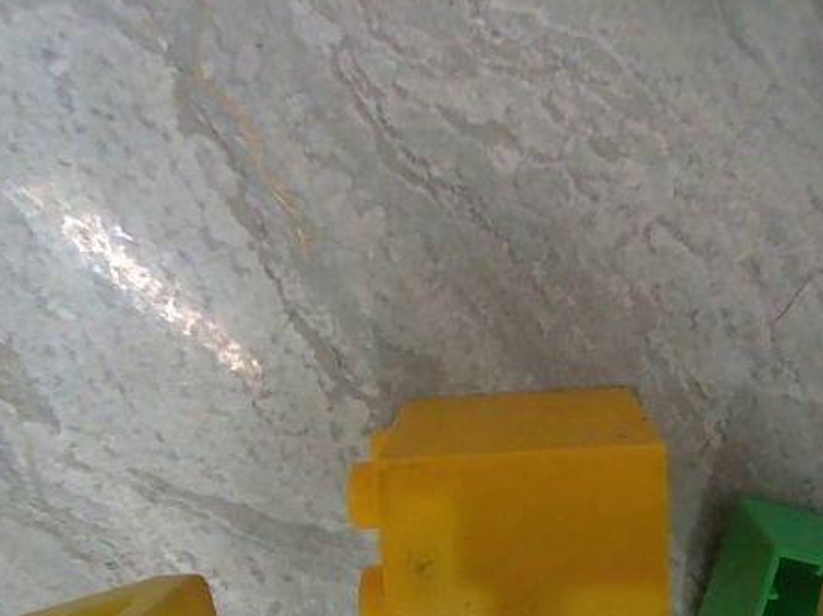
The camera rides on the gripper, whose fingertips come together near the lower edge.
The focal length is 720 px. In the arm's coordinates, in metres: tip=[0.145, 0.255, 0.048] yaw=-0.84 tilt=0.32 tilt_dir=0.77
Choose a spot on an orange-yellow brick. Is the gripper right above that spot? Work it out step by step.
Orange-yellow brick: pixel (518, 507)
Where the gripper would land: (519, 593)
Error right in the image ≈ 0.000 m
Error up in the image ≈ 0.012 m
Image right, in the arm's axes = (cos(yaw), sin(yaw)) = (cos(-0.84), sin(-0.84)) = (0.667, -0.745)
Image up, in the arm's axes = (-sin(yaw), cos(yaw)) = (0.745, 0.667)
Move = error right × image right + error up × image up = 0.000 × (0.667, -0.745) + 0.012 × (0.745, 0.667) = (0.009, 0.008) m
Target = tip + move = (0.145, 0.255) + (0.009, 0.008) = (0.154, 0.263) m
Distance to move = √(0.009² + 0.008²) = 0.012 m
Lined up (within 0.02 m)? 0.012 < 0.02, so yes
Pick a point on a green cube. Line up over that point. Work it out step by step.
Green cube: pixel (764, 574)
Where the gripper would land: (519, 593)
Error right in the image ≈ 0.037 m
Error up in the image ≈ -0.004 m
Image right, in the arm's axes = (cos(yaw), sin(yaw)) = (cos(-0.84), sin(-0.84)) = (0.667, -0.745)
Image up, in the arm's axes = (-sin(yaw), cos(yaw)) = (0.745, 0.667)
Move = error right × image right + error up × image up = 0.037 × (0.667, -0.745) + (-0.004) × (0.745, 0.667) = (0.022, -0.030) m
Target = tip + move = (0.145, 0.255) + (0.022, -0.030) = (0.167, 0.225) m
Distance to move = √(0.022² + (-0.030)²) = 0.037 m
Lined up before the move (within 0.02 m)? 0.037 ≥ 0.02, so no
